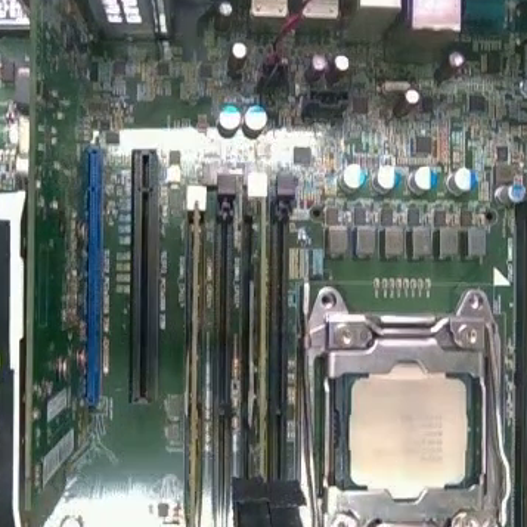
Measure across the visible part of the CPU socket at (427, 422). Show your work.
True size ~ 6.9 cm
Edge pixels: (319, 430), (502, 418)
Size in the image = sqrt((502 - 319)**2 + (430 - 418)**2) = 183 px
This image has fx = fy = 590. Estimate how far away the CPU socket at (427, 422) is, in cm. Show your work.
Depth = focal length * true size / size in the image = 590 * 6.9 / 183 = 22.2 cm
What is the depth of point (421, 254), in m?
0.21
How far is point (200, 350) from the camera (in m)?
0.21
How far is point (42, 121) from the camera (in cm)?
14.7
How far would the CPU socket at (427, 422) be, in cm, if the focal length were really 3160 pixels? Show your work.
Depth = focal length * true size / size in the image = 3160 * 6.9 / 183 = 119.1 cm
